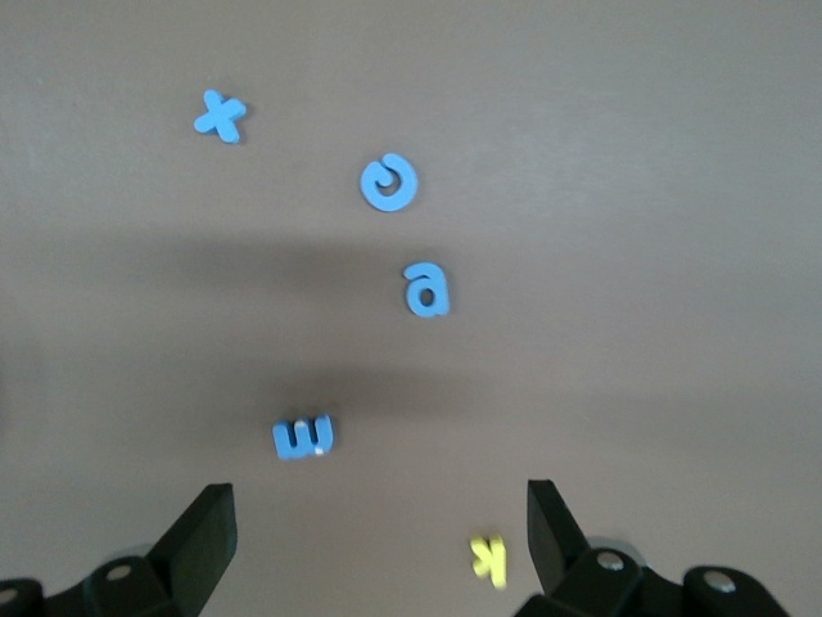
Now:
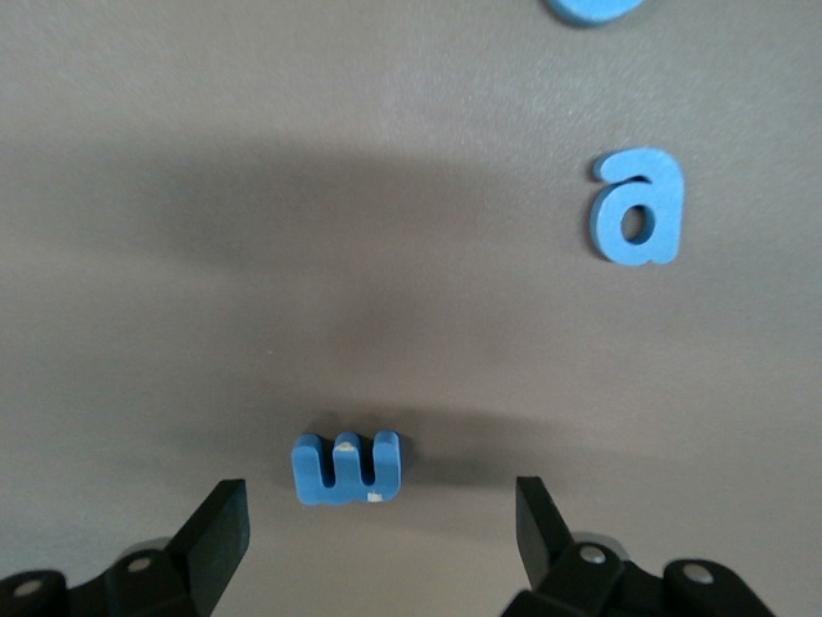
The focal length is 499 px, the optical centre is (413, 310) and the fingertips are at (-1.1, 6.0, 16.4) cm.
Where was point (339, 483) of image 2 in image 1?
[299, 444]
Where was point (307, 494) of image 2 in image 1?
[283, 453]
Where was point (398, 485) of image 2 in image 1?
[331, 442]
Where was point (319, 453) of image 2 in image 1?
[287, 428]
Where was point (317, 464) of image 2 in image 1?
[286, 434]
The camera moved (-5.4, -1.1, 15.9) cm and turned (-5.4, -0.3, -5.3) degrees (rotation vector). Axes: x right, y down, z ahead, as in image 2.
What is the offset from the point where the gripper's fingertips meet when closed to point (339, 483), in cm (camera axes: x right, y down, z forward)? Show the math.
Match in image 1: (299, 444)
Lens distortion: small
With the camera's turn undone = (299, 444) rotated by (5.4, 0.3, 5.3) degrees = (294, 384)
Disparity in y = 384 − 483 = -99 px
Pixels from centre = 384 − 310 = 74 px
Depth = (focal length × move down − pixels from centre × move ahead) ÷ disparity = (499 × (-1.1) − 74 × 15.9) ÷ (-99) = (-548.9 − 1176.6) ÷ (-99) = -1725.5 ÷ (-99) = 17.4 cm
Right of the camera = (x − centre x) × depth ÷ focal length = (339 − 413) × 17.4 ÷ 499 = -2.6 cm
Down from the camera = (y − centre y) × depth ÷ focal length = (483 − 310) × 17.4 ÷ 499 = 6.0 cm
From the fingertips = (right, down, depth) − fingertips = (-2.6, 6.0, 17.4) − (-1.1, 6.0, 16.4) = (-1.5, 0.0, 1.0) cm
Would closing now pinch that exact spot? maybe
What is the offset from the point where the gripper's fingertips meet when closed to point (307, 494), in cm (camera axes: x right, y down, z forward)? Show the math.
Match in image 1: (283, 453)
Lens distortion: small
With the camera's turn undone = (283, 453) rotated by (5.4, 0.3, 5.3) degrees = (278, 391)
Disparity in y = 391 − 494 = -103 px
Pixels from centre = 391 − 310 = 81 px
Depth = (focal length × move down − pixels from centre × move ahead) ÷ disparity = (499 × (-1.1) − 81 × 15.9) ÷ (-103) = (-548.9 − 1287.9) ÷ (-103) = -1836.8 ÷ (-103) = 17.8 cm
Right of the camera = (x − centre x) × depth ÷ focal length = (307 − 413) × 17.8 ÷ 499 = -3.8 cm
Down from the camera = (y − centre y) × depth ÷ focal length = (494 − 310) × 17.8 ÷ 499 = 6.6 cm
From the fingertips = (right, down, depth) − fingertips = (-3.8, 6.6, 17.8) − (-1.1, 6.0, 16.4) = (-2.7, 0.6, 1.4) cm
Would closing now pinch that exact spot? maybe
